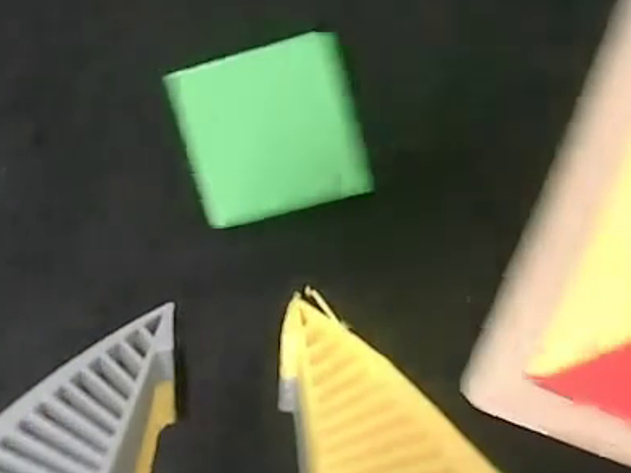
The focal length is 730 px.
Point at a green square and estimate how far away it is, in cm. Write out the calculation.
Location: (271, 129)
Edges: (247, 51), (293, 212)
Apparent span = √((293 - 247)² + (212 - 51)²) = 167 px
Actual span ≈ 3.5 cm
Distance from the camera = focal length × actual span / apparent span = 730 × 3.5 / 167 = 15.3 cm
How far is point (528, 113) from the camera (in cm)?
16.4
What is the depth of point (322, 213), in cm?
16.8
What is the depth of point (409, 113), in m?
0.164
